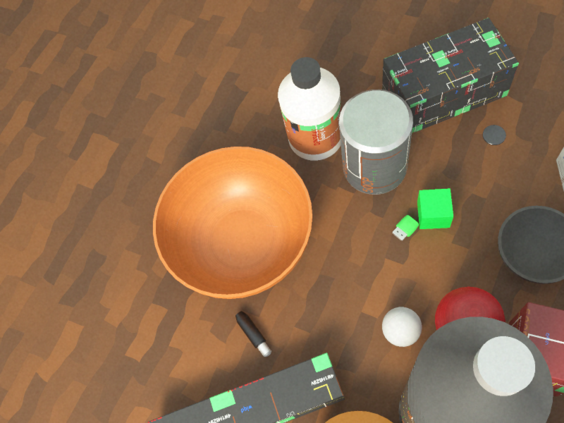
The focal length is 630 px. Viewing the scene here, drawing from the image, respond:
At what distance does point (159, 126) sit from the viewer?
798 millimetres

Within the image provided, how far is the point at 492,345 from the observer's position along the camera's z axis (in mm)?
348

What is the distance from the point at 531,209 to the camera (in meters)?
0.662

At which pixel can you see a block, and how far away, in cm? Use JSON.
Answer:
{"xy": [435, 209], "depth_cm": 67.6}

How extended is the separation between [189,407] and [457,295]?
0.926ft

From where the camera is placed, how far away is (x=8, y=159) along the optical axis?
80.8cm

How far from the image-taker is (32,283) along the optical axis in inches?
29.06

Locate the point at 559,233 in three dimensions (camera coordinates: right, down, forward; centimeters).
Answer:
(29.2, 2.3, 66.8)

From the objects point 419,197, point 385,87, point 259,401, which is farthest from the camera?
point 385,87

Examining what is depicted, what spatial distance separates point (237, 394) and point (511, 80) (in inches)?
18.07

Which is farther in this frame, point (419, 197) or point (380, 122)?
point (419, 197)

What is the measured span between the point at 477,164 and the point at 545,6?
239 millimetres

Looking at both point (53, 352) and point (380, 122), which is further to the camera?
point (53, 352)

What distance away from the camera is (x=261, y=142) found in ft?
2.530

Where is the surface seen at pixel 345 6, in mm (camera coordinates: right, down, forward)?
(83, -269, 833)

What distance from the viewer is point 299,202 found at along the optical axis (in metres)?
0.695

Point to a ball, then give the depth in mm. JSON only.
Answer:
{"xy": [402, 326], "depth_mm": 627}

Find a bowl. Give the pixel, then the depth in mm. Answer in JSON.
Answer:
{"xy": [534, 244], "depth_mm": 678}

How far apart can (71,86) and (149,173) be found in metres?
0.179

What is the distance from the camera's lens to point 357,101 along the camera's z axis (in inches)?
25.56

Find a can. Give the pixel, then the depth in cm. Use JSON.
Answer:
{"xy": [375, 140], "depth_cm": 63.0}
